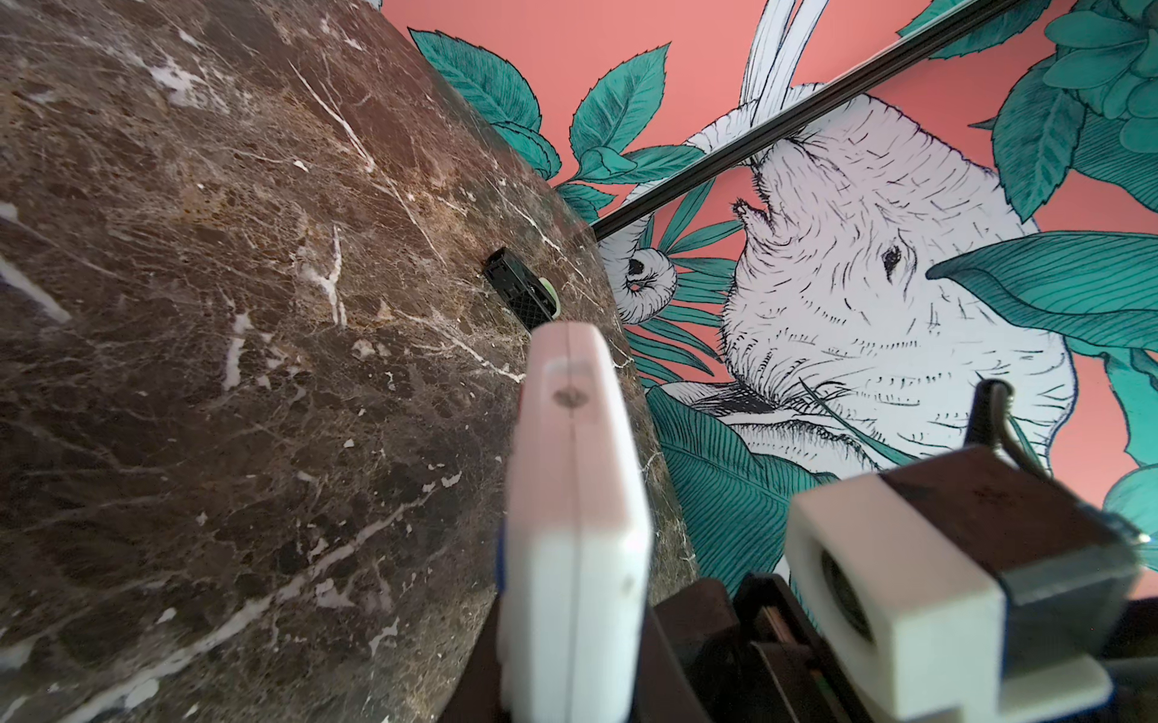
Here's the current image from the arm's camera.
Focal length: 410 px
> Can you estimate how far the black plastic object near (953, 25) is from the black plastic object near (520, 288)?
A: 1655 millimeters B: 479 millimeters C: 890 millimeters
C: 890 millimeters
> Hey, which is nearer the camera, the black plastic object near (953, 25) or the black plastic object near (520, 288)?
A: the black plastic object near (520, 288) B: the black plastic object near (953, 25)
A: the black plastic object near (520, 288)
